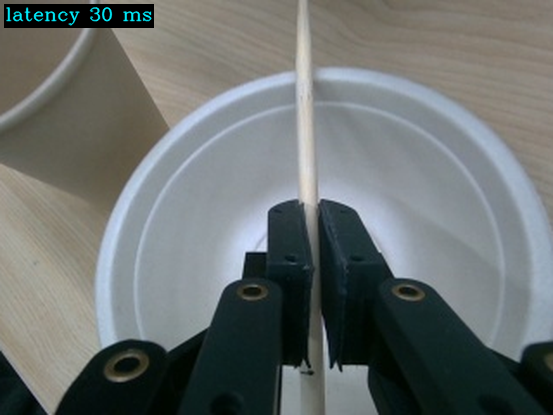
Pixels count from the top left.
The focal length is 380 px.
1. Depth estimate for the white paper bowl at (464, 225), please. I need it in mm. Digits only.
122
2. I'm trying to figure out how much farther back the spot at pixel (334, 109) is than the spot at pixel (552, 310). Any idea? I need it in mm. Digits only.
48
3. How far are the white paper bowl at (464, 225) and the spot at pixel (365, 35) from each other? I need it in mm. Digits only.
124
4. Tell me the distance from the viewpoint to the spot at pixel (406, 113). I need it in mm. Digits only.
126
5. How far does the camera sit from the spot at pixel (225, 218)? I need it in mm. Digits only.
159
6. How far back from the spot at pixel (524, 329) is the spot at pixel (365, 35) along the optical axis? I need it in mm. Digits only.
107
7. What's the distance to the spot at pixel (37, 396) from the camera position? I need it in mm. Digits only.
159
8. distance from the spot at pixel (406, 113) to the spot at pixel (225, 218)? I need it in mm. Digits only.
82
